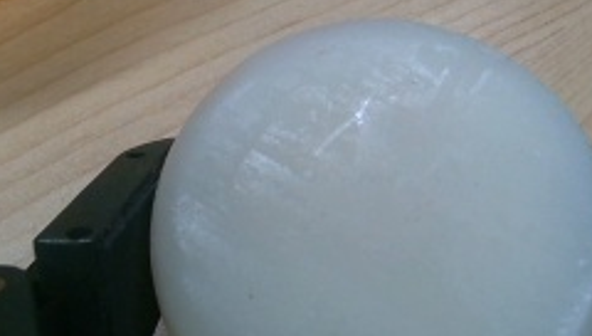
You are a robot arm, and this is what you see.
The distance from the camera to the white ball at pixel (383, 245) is 7 cm.
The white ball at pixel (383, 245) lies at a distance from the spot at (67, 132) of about 9 cm.
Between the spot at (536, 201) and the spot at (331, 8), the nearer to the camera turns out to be the spot at (536, 201).
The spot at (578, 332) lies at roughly 7 cm from the camera.
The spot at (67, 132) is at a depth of 13 cm.
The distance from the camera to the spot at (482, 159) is 7 cm.
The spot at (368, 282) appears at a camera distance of 7 cm.
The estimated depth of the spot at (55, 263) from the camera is 7 cm.
